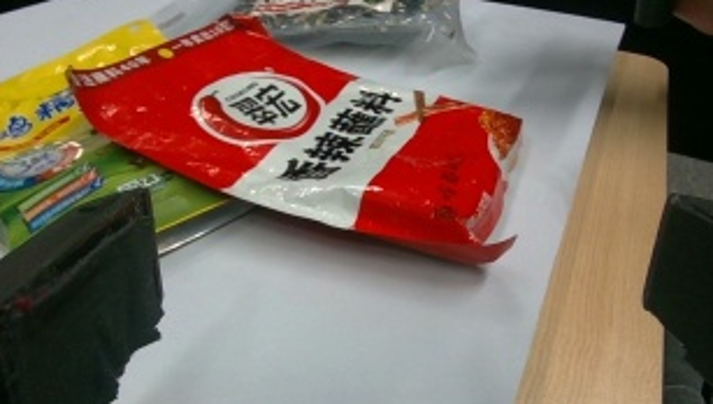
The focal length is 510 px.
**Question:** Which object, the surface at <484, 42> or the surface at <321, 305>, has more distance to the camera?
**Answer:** The surface at <484, 42>.

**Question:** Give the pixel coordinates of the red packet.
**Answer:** <328, 142>

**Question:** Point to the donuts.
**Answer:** I can't see the donuts here.

